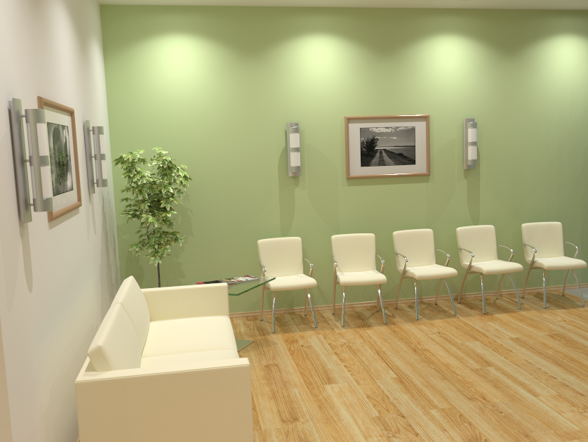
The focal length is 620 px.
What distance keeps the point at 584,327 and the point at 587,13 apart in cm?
376

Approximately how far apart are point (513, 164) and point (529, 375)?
3.19 m

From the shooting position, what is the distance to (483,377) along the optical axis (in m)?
4.88

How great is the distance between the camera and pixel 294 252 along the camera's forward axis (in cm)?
681

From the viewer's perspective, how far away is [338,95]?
688cm

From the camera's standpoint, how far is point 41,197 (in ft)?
9.80

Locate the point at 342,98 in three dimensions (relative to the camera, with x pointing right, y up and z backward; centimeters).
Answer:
(53, 135, -690)

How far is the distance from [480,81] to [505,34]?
610 millimetres

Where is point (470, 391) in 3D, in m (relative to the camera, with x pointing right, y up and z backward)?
(1.32, -1.28, -4.60)

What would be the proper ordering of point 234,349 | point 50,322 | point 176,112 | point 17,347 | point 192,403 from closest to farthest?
point 17,347 → point 192,403 → point 50,322 → point 234,349 → point 176,112

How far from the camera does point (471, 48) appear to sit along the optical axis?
23.2ft

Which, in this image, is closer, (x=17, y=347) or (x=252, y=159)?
(x=17, y=347)

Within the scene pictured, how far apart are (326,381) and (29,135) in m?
2.99

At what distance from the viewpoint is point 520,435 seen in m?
3.88

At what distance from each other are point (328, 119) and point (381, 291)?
207 cm

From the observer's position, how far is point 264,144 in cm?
681

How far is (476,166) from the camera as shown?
23.8 feet

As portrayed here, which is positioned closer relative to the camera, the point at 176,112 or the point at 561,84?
the point at 176,112

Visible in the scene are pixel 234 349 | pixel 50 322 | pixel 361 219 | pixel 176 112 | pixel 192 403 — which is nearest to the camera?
pixel 192 403

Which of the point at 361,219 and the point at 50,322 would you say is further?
the point at 361,219

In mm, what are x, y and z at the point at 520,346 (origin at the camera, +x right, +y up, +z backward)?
(2048, -1136, -5549)

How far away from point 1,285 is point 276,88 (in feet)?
15.0

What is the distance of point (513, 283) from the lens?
22.4ft
